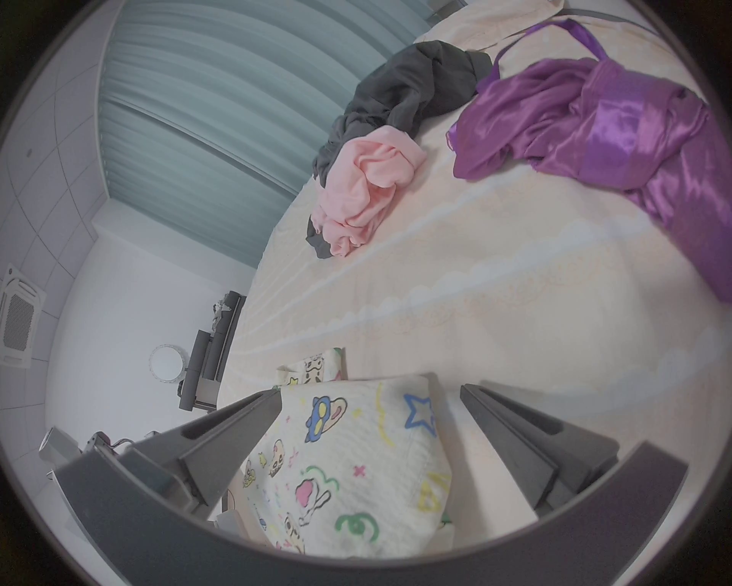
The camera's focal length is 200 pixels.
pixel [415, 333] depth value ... 139 millimetres.
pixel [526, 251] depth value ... 96 millimetres.
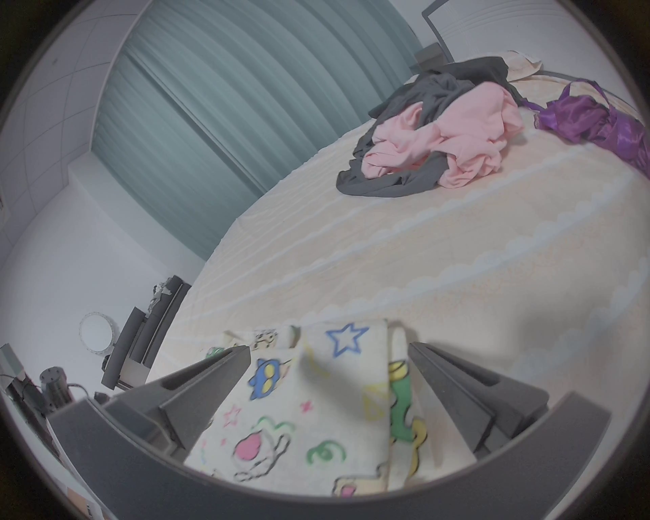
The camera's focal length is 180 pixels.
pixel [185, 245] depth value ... 2106 millimetres.
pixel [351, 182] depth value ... 305 millimetres.
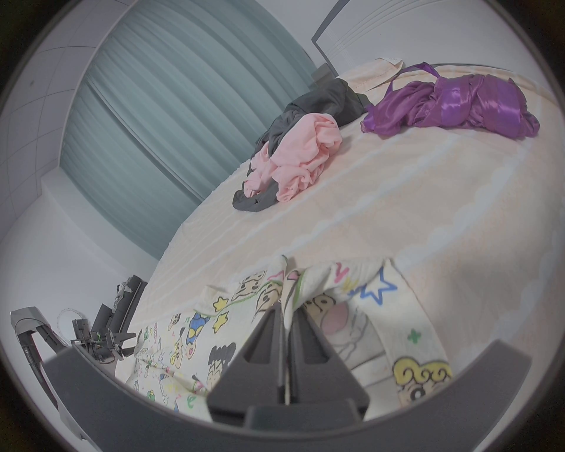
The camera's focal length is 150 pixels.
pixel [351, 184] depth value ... 178 millimetres.
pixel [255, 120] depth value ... 1188 millimetres.
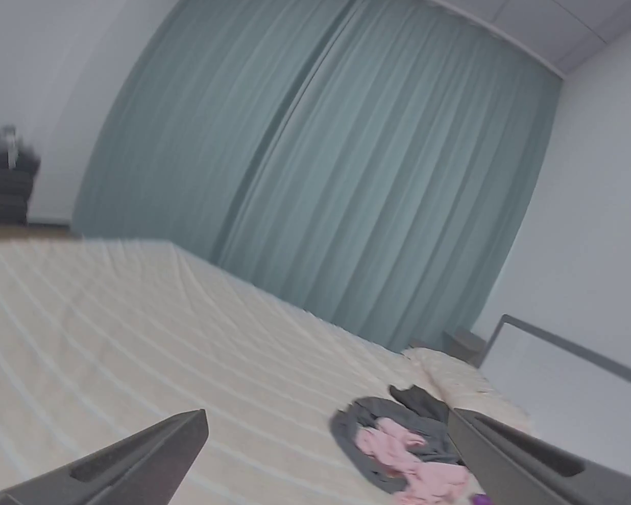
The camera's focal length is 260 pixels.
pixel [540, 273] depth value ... 1160 millimetres.
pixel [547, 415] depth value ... 684 millimetres.
